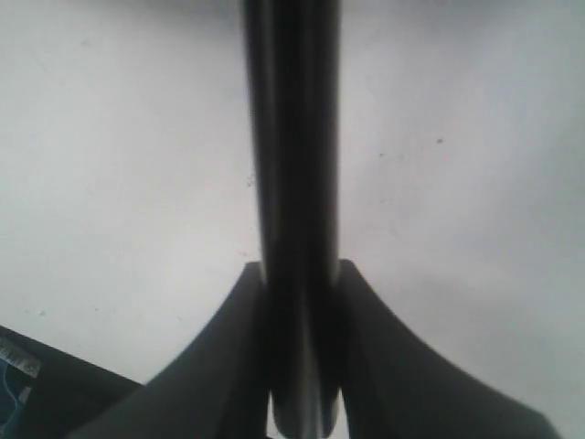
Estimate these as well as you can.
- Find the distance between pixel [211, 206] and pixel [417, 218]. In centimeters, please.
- 5.9 cm
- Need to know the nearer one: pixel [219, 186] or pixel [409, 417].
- Pixel [409, 417]
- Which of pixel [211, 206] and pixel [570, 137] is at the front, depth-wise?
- Pixel [570, 137]
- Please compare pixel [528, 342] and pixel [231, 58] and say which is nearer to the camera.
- Pixel [231, 58]
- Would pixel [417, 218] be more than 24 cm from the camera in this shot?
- No
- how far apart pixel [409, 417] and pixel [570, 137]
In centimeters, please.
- 7.7 cm
